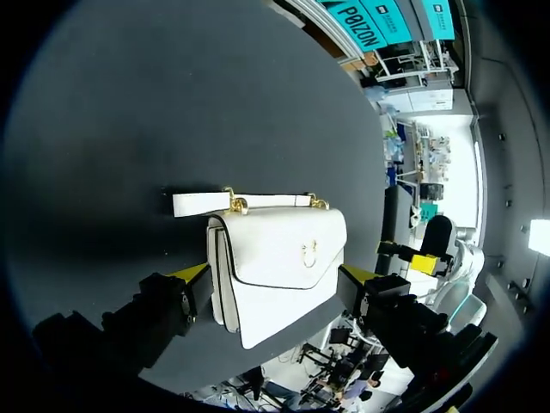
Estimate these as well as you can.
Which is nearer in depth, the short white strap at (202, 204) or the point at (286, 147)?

Of the two, the short white strap at (202, 204) and the point at (286, 147), the one nearest the camera is the short white strap at (202, 204).

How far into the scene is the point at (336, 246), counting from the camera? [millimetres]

The distance from the camera to the point at (336, 246) is 246mm.

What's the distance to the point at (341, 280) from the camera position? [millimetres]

The range from the camera to the point at (341, 280) is 103mm.

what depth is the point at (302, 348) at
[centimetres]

The point at (302, 348) has a depth from the camera of 169cm.

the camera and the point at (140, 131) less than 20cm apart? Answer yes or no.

Yes

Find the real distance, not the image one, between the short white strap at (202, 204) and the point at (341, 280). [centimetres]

The distance of the short white strap at (202, 204) from the point at (341, 280) is about 11cm.

